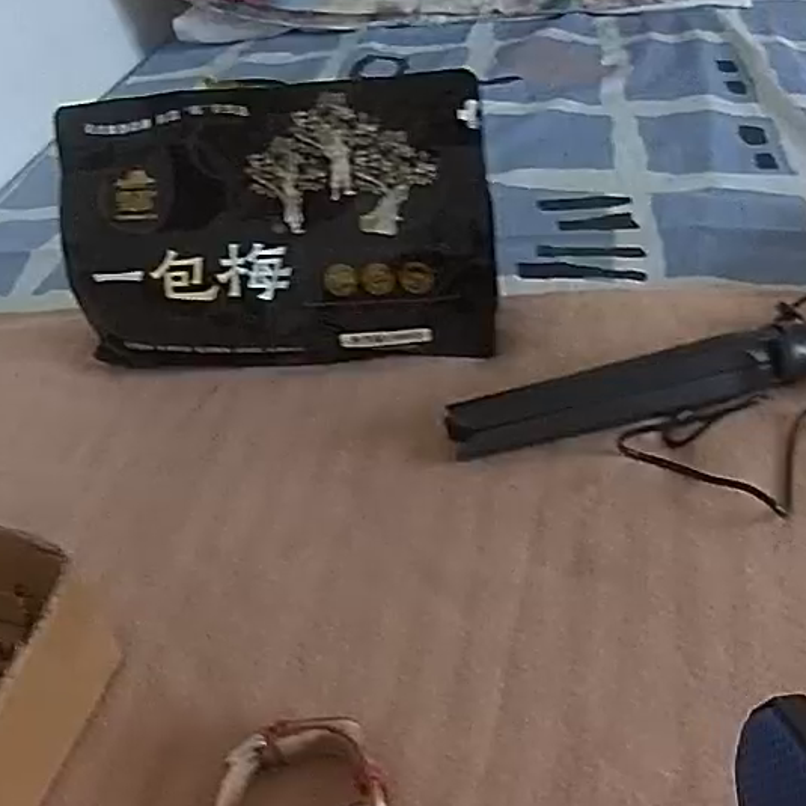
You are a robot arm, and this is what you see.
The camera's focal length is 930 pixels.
Point to a shallow cardboard box. (38, 737)
Before the grasp: does the black snack bag @ (286, 247) fit within a 30 centimetres grip aperture? (yes/no) yes
